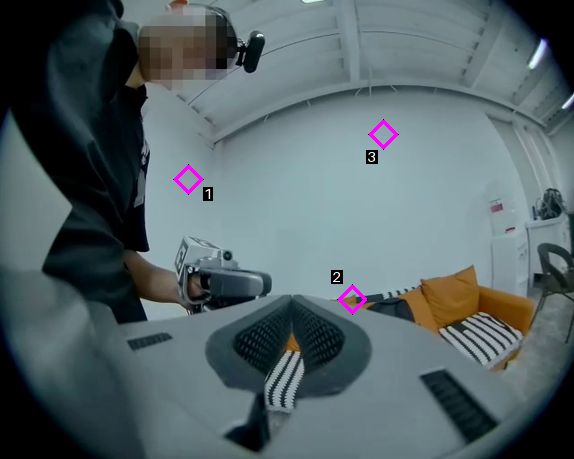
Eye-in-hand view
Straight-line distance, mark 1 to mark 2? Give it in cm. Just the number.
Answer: 189.9
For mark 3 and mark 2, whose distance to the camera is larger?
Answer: mark 3
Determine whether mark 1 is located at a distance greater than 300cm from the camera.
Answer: no
